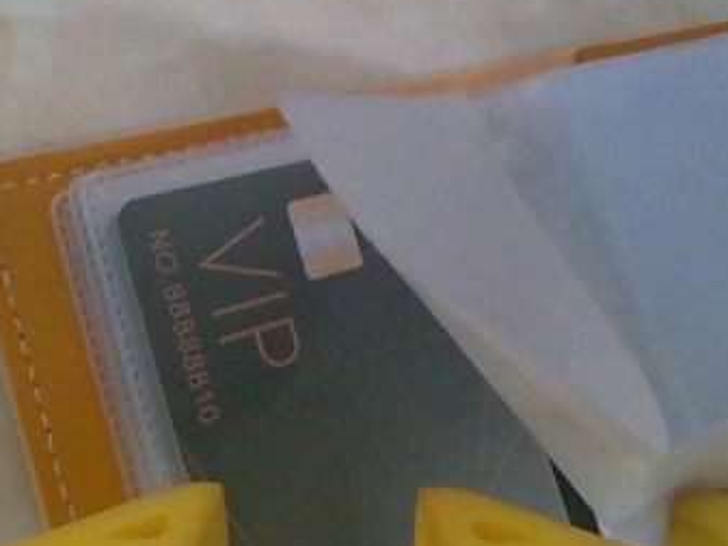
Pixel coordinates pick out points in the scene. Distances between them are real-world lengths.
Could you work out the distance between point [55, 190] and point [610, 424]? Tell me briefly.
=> Looks like 7.2 cm.
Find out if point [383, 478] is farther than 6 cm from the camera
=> Yes
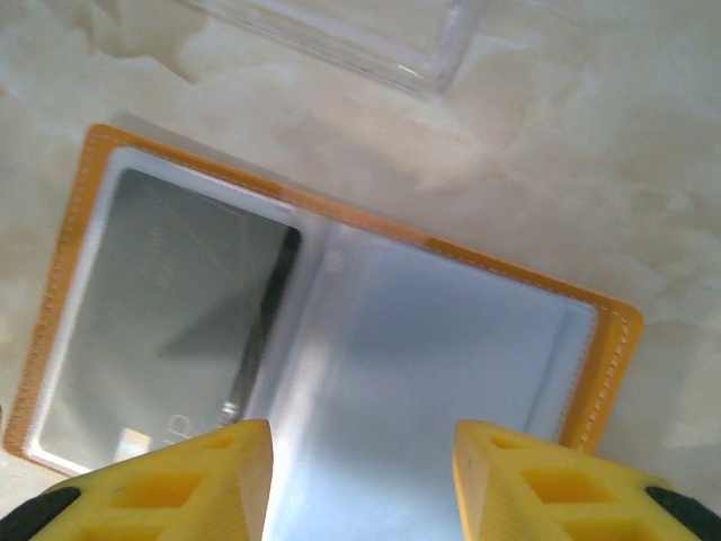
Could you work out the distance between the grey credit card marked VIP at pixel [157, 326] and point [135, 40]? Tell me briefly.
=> Looks like 8.8 cm.
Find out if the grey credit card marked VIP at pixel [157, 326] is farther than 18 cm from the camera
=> No
